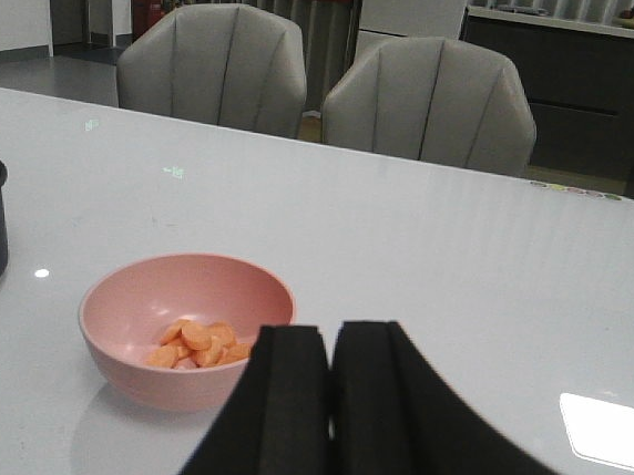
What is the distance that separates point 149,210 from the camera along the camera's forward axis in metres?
0.604

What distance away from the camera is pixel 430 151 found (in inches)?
51.46

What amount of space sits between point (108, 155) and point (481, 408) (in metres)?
0.581

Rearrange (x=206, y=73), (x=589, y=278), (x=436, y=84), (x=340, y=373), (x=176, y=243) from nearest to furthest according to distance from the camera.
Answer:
(x=340, y=373) < (x=176, y=243) < (x=589, y=278) < (x=436, y=84) < (x=206, y=73)

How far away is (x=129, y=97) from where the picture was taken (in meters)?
1.341

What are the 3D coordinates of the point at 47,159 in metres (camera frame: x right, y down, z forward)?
(-0.346, -0.100, 0.702)

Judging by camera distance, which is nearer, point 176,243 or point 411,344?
point 411,344

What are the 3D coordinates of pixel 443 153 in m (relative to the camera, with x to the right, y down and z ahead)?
(0.302, -0.200, 1.292)

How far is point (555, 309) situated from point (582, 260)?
137 millimetres

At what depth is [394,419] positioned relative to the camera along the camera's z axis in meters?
0.082

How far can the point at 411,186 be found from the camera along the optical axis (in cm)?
78.3

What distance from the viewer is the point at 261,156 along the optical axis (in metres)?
0.822

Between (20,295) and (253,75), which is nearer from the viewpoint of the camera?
(20,295)

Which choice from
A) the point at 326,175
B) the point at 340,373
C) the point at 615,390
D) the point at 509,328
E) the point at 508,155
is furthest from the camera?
the point at 508,155

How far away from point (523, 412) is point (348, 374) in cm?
34.1

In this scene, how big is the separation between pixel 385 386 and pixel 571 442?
33.8 centimetres

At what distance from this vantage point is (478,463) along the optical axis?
0.235ft

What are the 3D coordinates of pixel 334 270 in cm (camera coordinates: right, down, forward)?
(1.7, 3.3, 53.6)

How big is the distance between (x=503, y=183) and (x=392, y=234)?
0.311 meters

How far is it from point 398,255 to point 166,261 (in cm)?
26.6

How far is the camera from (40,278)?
1.507 ft

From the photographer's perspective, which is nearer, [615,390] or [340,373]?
[340,373]

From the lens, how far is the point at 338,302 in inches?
19.04
